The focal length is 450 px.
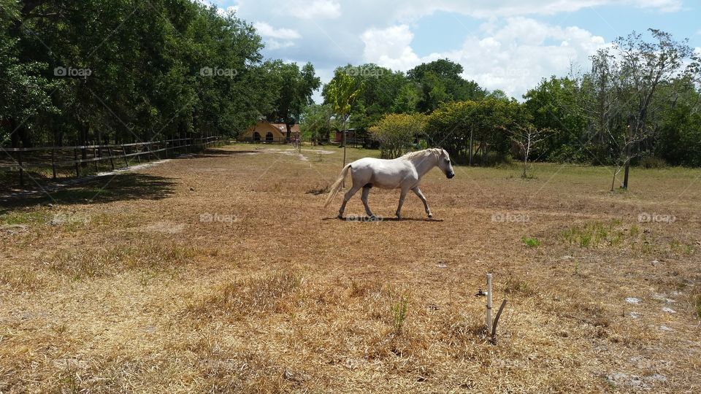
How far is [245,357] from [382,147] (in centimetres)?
3172

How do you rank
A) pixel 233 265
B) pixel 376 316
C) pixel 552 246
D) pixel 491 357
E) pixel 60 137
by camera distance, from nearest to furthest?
pixel 491 357 → pixel 376 316 → pixel 233 265 → pixel 552 246 → pixel 60 137

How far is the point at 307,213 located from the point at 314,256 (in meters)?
4.19

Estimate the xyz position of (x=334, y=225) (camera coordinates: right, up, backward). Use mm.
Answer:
(-376, -660, -10367)

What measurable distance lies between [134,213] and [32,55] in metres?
6.08

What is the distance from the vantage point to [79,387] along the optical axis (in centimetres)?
356

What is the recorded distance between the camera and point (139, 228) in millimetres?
9523

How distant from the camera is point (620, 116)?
3662cm

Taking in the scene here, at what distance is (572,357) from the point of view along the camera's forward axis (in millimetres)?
4328

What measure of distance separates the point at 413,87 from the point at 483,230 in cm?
7005

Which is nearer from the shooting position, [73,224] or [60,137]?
[73,224]

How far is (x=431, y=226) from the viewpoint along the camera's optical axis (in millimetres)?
10625

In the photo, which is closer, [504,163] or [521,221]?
[521,221]

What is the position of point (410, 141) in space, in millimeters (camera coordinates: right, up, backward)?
(4523, 4139, -34000)

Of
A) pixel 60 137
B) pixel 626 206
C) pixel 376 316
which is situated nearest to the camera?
pixel 376 316

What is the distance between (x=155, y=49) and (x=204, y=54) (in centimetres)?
749

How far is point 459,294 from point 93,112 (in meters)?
15.3

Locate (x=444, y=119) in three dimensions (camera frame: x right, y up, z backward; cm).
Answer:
(691, 573, -3334)

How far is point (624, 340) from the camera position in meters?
4.68

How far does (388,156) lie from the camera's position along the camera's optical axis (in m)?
35.1

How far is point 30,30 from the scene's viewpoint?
12.7 meters

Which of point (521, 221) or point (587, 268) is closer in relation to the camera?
point (587, 268)

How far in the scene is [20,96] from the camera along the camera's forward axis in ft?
35.0
